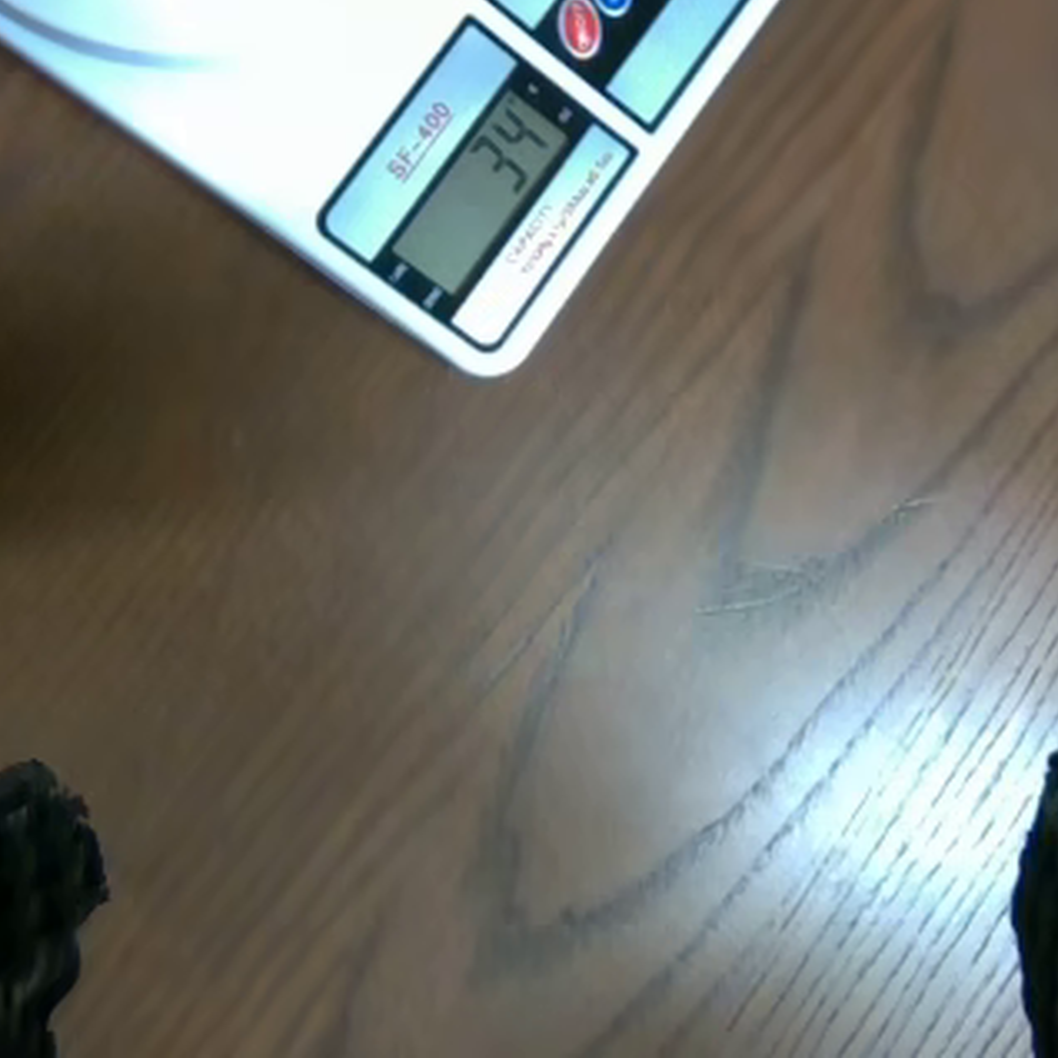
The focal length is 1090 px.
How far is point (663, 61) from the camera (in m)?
0.286
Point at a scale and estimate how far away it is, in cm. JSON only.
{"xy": [430, 88], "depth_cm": 27.1}
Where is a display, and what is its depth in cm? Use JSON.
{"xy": [510, 154], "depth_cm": 27.7}
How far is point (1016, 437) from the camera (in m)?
0.311
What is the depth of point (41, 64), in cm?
26.0
